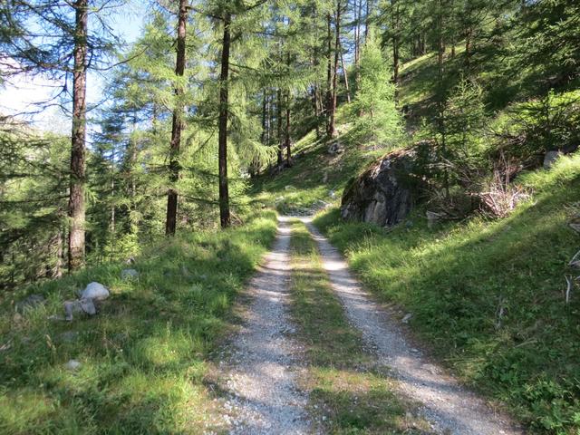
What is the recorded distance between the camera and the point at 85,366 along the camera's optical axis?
12.2 ft

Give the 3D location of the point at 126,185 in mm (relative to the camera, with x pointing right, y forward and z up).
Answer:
(-6441, 13016, 1267)

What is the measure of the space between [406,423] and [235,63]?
1269 cm

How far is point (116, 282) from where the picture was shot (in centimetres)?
625

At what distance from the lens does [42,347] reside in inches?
157

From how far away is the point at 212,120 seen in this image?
42.0 feet

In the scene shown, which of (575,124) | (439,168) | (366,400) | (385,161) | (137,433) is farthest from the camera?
(385,161)

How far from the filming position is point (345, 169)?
3016 centimetres

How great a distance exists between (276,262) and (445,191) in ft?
19.6

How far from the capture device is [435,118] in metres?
9.74

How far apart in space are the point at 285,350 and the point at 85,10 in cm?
964

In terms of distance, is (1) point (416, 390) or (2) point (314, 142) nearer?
(1) point (416, 390)

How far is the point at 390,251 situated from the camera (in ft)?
32.4

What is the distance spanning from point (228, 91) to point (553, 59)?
31.4 feet

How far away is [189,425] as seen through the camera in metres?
3.34

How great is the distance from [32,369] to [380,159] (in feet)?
48.9

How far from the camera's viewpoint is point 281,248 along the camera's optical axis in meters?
13.3

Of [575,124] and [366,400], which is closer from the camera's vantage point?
[366,400]

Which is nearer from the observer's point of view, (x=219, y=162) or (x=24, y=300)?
(x=24, y=300)

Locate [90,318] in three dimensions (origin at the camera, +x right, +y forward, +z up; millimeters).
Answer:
(-3028, 5008, -1531)

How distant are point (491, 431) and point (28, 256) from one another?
1669 cm

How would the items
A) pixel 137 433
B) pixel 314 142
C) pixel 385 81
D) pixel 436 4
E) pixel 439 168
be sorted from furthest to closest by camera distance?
pixel 314 142 > pixel 385 81 > pixel 436 4 > pixel 439 168 > pixel 137 433

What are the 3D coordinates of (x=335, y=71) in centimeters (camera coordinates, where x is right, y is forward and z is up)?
(442, 3191, 1413)
